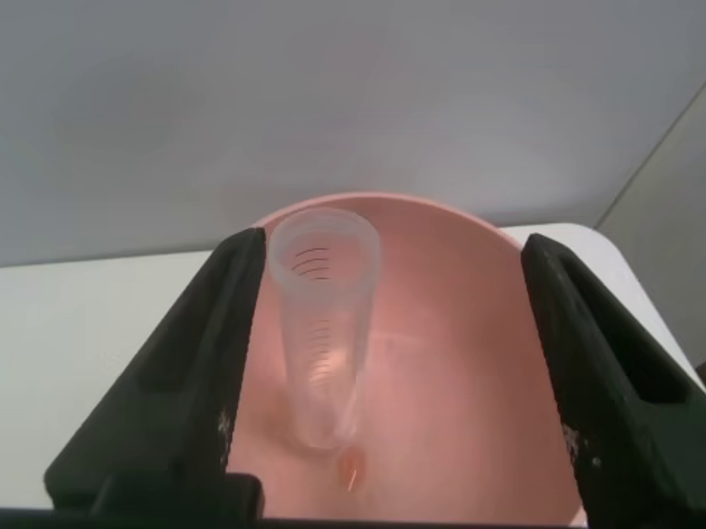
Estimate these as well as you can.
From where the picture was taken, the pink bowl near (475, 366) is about 21 centimetres away.
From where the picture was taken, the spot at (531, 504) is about 16 centimetres away.
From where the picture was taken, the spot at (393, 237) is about 21 centimetres away.
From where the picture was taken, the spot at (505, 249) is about 19 centimetres away.
